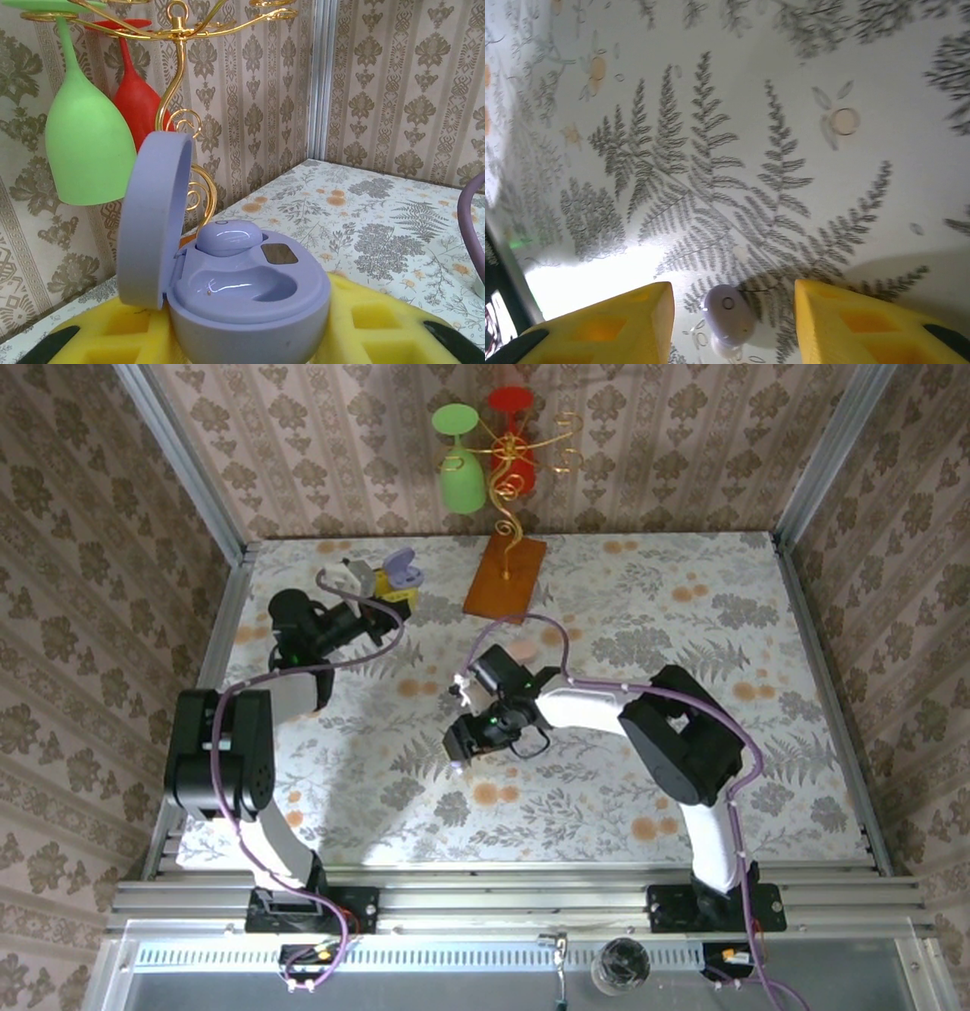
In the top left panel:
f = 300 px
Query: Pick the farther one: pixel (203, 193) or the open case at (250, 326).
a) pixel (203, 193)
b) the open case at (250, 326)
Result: a
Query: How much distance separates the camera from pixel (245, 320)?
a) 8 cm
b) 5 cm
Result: b
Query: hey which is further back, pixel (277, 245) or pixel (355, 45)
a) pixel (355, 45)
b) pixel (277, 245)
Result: a
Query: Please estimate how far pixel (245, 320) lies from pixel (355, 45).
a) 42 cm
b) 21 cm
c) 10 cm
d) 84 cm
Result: d
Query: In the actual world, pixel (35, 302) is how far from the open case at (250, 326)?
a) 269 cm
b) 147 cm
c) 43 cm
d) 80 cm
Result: c
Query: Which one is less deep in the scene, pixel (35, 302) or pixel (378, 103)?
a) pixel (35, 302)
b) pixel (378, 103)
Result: a
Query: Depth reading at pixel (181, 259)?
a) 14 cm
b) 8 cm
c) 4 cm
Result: b
